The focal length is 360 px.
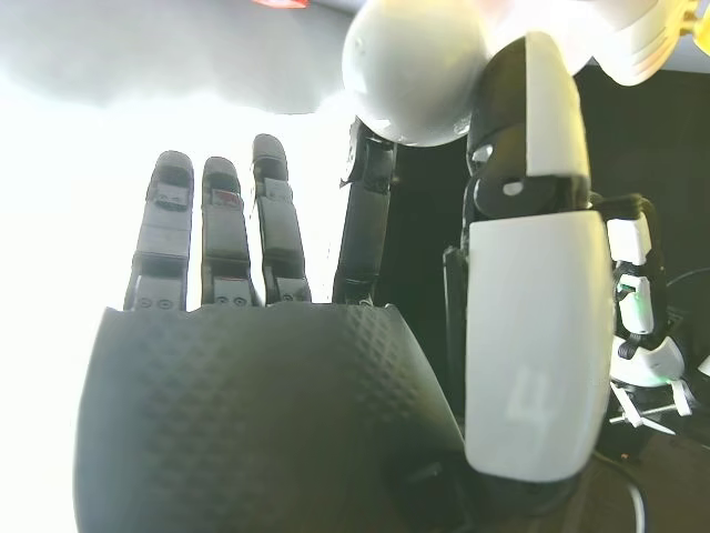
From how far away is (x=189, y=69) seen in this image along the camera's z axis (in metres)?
0.334

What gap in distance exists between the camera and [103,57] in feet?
0.939

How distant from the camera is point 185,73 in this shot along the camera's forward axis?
0.334 m
